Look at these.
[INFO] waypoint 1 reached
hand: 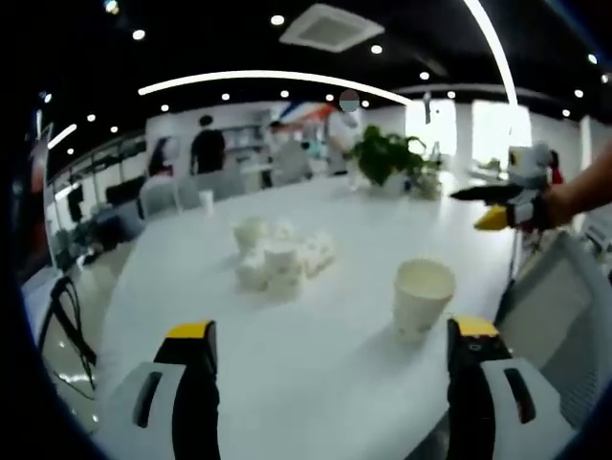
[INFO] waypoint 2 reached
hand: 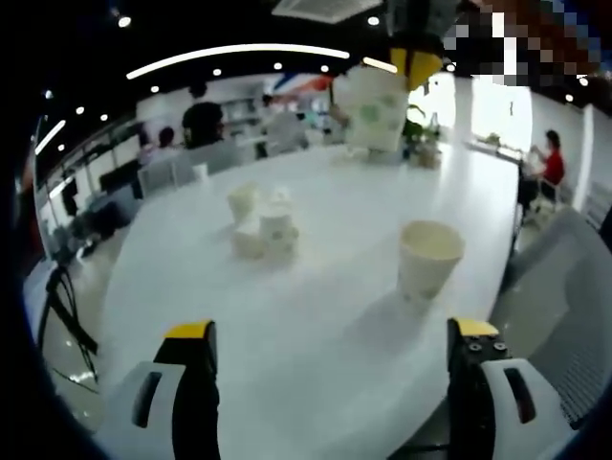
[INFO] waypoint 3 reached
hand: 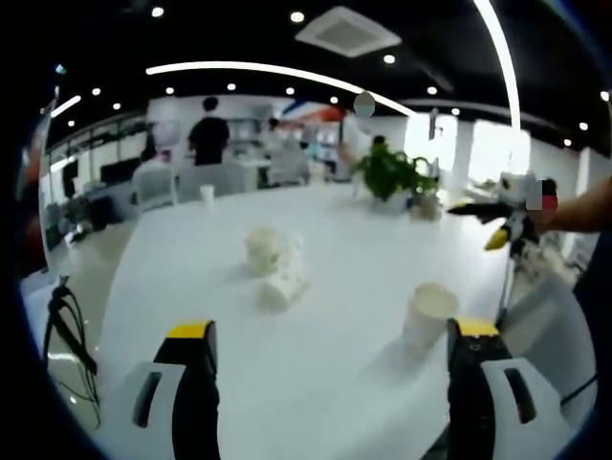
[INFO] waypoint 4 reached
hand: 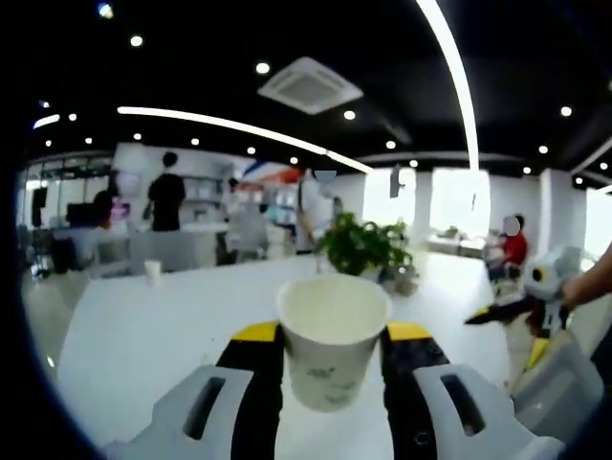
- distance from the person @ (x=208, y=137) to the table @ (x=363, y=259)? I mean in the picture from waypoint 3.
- In the real scene, the person @ (x=208, y=137) and the table @ (x=363, y=259) are separated by 2.308 m, point to point.
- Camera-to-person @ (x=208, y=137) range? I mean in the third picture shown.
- Along the camera's viewing axis, the person @ (x=208, y=137) is 1.851 m out.
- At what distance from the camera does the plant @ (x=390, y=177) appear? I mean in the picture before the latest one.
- The camera sees the plant @ (x=390, y=177) at a depth of 0.775 m.
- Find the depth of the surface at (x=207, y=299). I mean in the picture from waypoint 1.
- The surface at (x=207, y=299) is at a depth of 0.306 m.
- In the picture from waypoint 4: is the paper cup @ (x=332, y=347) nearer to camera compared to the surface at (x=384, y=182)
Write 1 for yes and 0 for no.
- 1
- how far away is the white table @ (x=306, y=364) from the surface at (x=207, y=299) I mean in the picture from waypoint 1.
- The segment joining the surface at (x=207, y=299) and the white table @ (x=306, y=364) has a length of 0.218 m.
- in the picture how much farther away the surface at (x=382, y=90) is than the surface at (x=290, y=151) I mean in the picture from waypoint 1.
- Subtracting the depth of the surface at (x=290, y=151) from that of the surface at (x=382, y=90) gives 1.774 m.
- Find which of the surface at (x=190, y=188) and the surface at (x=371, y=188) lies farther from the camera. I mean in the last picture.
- Comparing the surface at (x=190, y=188) with the surface at (x=371, y=188), the object at greater depth is the surface at (x=371, y=188).
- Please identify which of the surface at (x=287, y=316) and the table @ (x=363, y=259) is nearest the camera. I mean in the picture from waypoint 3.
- Of the surface at (x=287, y=316) and the table @ (x=363, y=259), nearest the camera position is the surface at (x=287, y=316).
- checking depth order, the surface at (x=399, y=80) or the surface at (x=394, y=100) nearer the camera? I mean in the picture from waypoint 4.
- Of the surface at (x=399, y=80) and the surface at (x=394, y=100), the one in front from the camera's view is the surface at (x=399, y=80).
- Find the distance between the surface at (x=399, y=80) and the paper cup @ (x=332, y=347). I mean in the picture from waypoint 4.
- A string stretched from the surface at (x=399, y=80) to the paper cup @ (x=332, y=347) would measure 2.990 m.
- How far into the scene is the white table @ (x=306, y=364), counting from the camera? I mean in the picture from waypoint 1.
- From where the picture was taken, the white table @ (x=306, y=364) is about 0.202 m away.
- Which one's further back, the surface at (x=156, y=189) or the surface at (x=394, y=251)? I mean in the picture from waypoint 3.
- Of the surface at (x=156, y=189) and the surface at (x=394, y=251), the one sitting further away is the surface at (x=156, y=189).
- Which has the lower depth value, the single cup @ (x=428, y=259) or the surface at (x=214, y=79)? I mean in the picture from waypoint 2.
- When the single cup @ (x=428, y=259) and the surface at (x=214, y=79) are compared by distance to the camera, the closer is the single cup @ (x=428, y=259).
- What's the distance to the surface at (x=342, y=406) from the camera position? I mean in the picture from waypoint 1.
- The camera sees the surface at (x=342, y=406) at a depth of 0.150 m.
